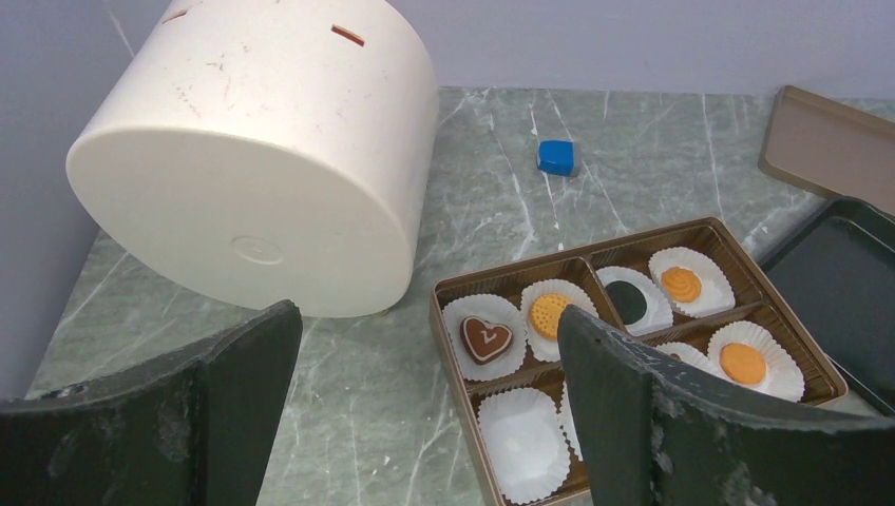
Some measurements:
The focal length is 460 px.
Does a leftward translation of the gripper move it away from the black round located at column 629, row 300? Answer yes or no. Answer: Yes
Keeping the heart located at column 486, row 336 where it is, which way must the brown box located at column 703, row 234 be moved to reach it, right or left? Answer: Left
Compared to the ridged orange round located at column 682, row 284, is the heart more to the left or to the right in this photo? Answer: Left
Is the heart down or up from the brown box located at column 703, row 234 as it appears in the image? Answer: Down
